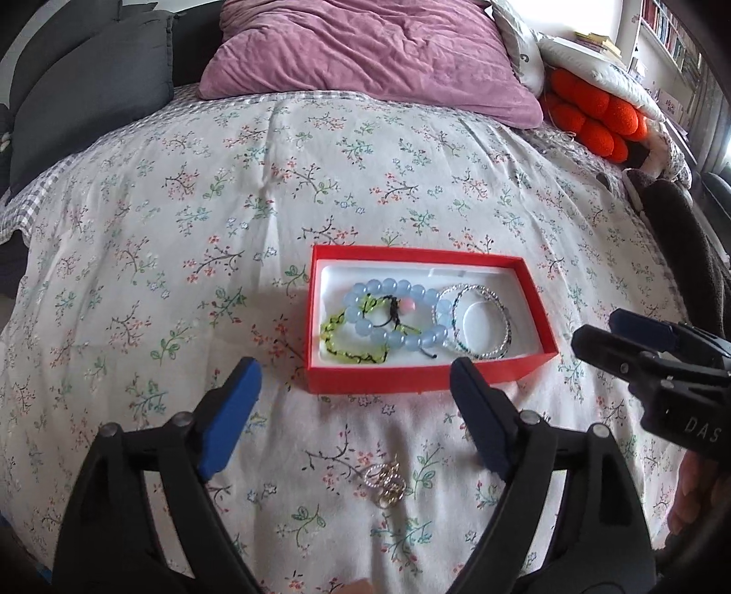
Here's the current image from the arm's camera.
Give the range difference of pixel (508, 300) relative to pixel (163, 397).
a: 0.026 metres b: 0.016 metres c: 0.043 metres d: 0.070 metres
c
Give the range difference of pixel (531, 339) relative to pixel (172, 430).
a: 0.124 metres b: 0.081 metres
a
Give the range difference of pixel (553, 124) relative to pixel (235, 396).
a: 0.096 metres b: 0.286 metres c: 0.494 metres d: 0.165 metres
c
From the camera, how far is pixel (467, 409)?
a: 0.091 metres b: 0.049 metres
a
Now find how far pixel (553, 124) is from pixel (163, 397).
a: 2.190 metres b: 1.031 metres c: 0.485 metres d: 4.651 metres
b
